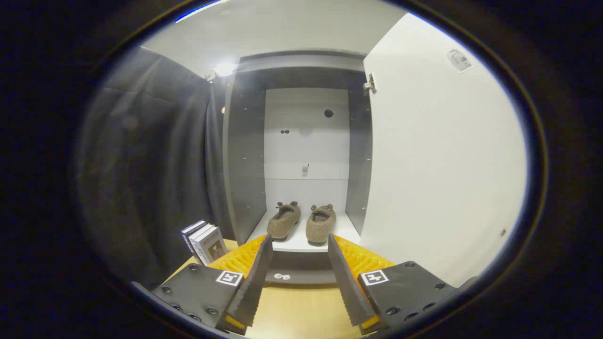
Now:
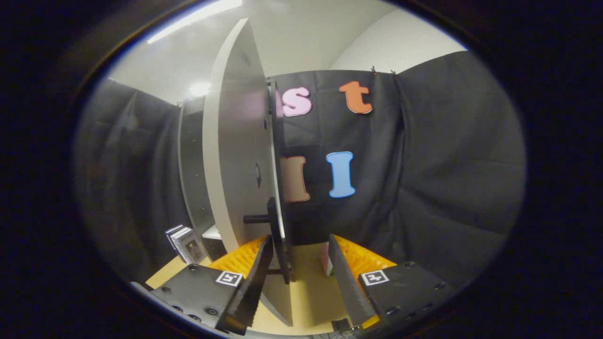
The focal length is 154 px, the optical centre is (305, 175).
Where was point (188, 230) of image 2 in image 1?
[212, 228]
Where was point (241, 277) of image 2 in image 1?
on the gripper
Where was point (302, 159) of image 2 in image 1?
hidden
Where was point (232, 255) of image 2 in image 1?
on the gripper
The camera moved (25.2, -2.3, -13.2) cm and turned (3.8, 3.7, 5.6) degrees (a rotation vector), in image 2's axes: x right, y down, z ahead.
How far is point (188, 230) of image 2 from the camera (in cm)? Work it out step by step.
In image 1: (212, 228)
Lens distortion: too large to triangulate
Depth by eye ≈ 64.1 cm
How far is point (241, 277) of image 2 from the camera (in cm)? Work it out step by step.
In image 1: it moves with the camera, so can't triangulate
Depth by eye ≈ 6.6 cm
